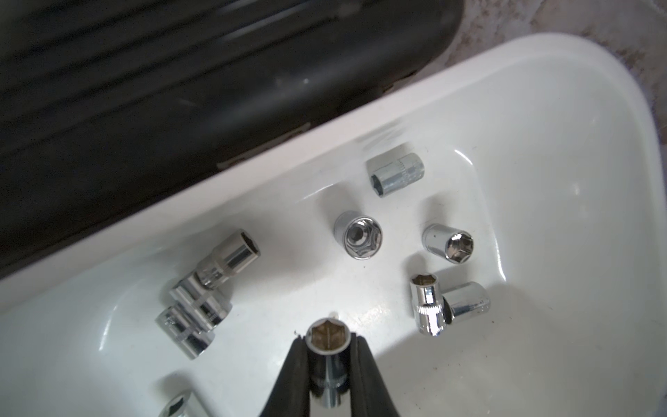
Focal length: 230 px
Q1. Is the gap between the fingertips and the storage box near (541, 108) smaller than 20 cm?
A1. yes

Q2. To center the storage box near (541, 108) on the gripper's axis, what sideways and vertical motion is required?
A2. 7.0 cm right; 8.3 cm up

